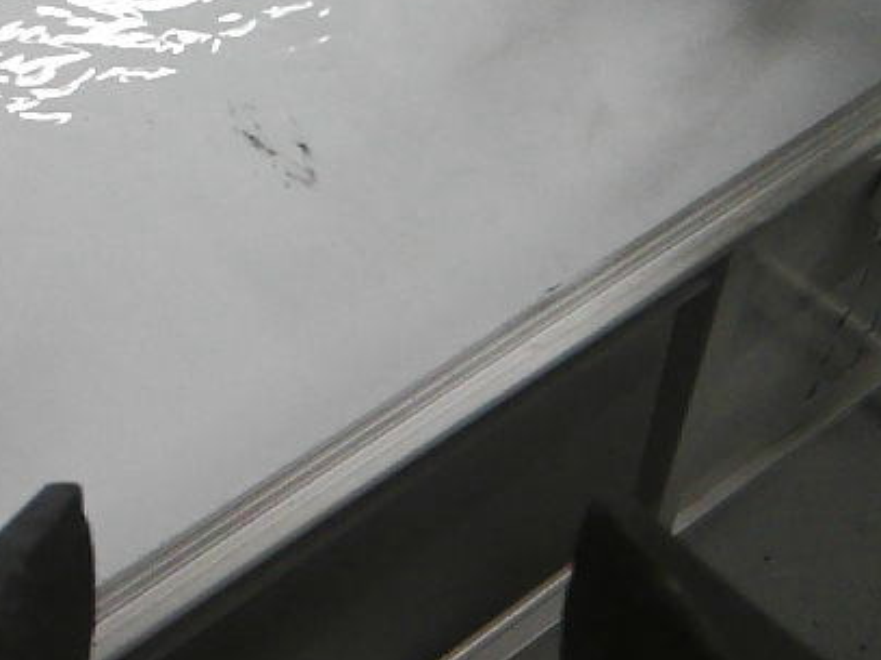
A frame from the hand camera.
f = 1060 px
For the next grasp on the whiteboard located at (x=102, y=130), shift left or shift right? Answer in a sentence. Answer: In this image, the whiteboard located at (x=102, y=130) sits on the gripper's left.
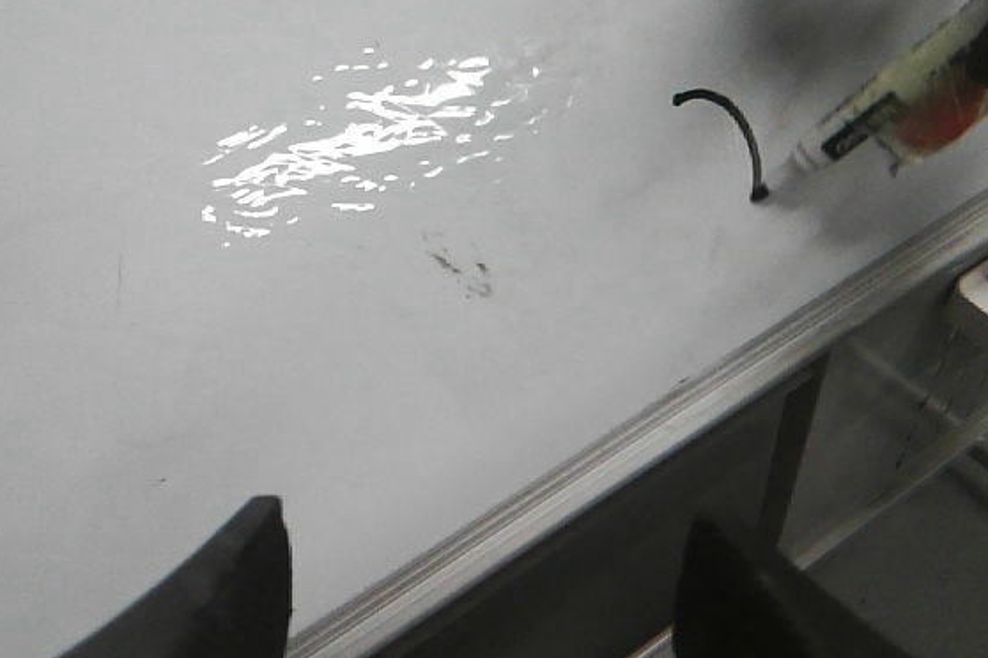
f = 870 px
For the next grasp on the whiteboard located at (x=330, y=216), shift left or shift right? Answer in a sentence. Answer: In this image, the whiteboard located at (x=330, y=216) sits on the gripper's left.
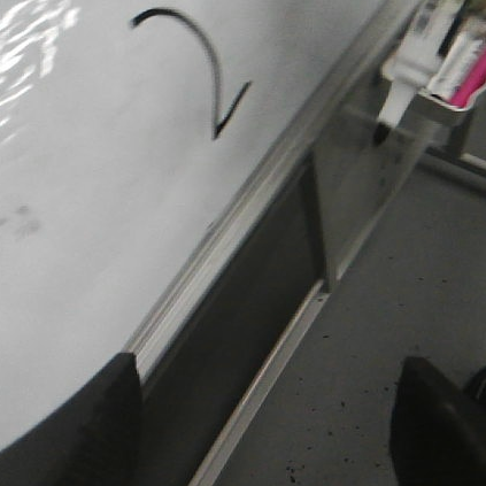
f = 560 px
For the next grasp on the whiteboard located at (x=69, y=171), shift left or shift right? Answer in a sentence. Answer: In this image, the whiteboard located at (x=69, y=171) sits on the gripper's left.
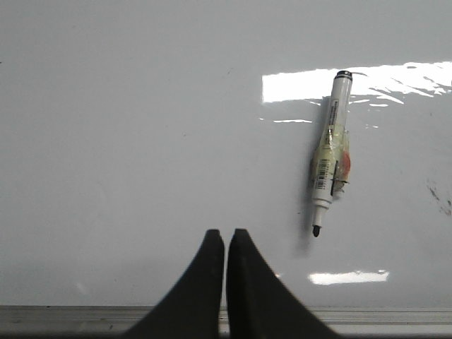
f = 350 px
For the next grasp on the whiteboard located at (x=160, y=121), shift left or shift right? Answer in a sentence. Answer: In this image, the whiteboard located at (x=160, y=121) sits on the gripper's left.
